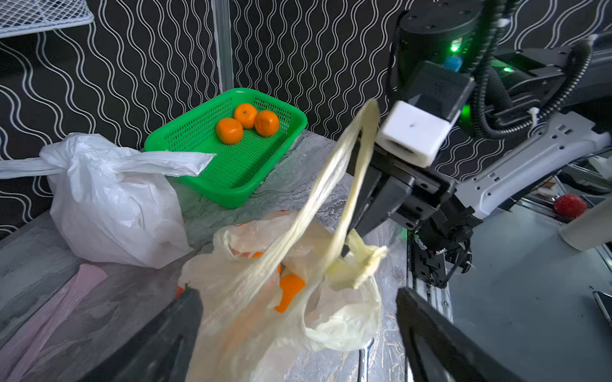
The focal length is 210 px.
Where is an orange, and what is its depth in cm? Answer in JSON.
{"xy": [228, 126], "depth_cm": 61.5}
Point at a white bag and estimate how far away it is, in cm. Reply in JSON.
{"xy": [115, 208], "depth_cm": 29.3}
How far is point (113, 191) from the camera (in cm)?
29.2
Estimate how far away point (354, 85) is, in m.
0.671
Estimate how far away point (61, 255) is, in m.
0.377
